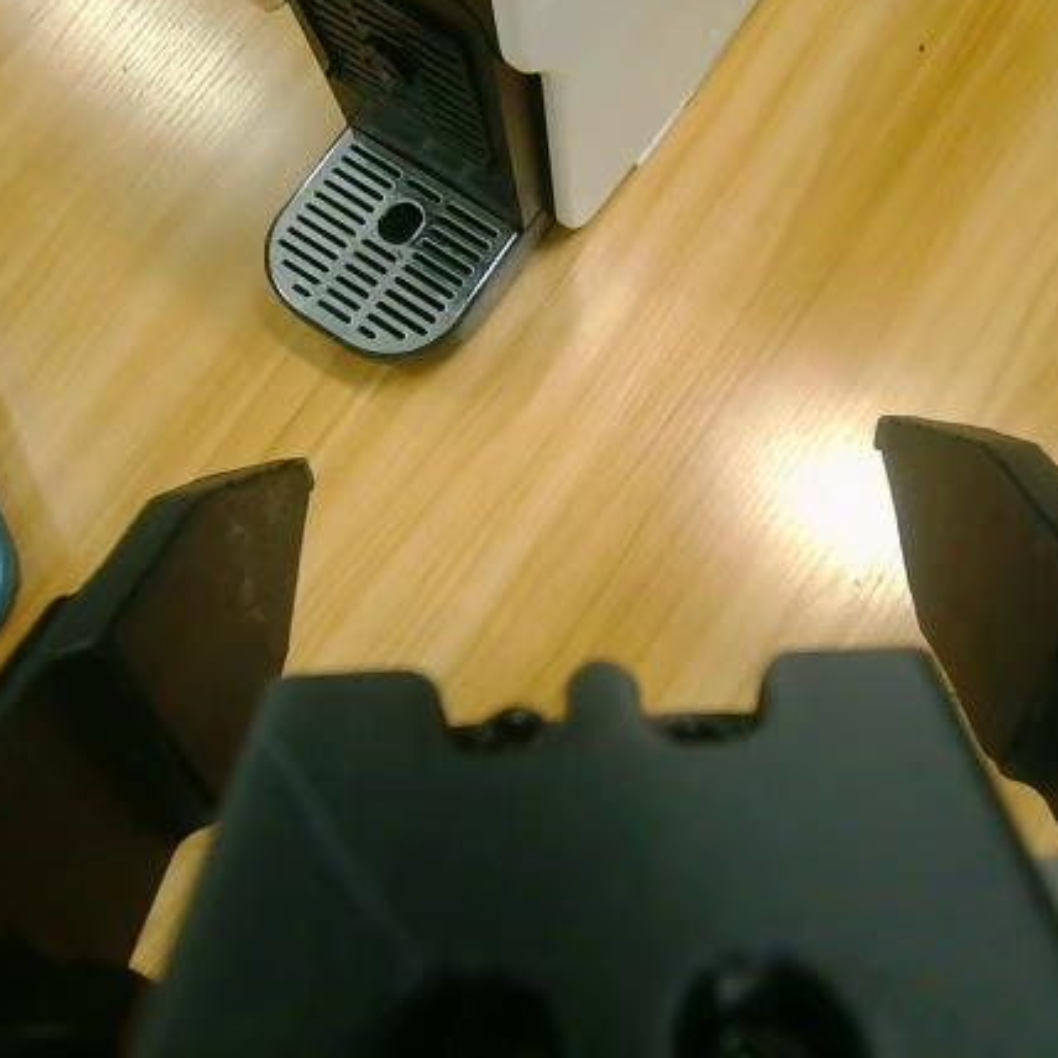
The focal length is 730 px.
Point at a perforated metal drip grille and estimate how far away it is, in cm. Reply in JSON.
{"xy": [379, 253], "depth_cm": 28.5}
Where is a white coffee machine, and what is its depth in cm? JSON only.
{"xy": [512, 30], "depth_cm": 18.8}
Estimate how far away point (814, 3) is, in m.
0.332
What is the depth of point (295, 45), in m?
0.328
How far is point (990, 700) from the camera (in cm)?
9.0
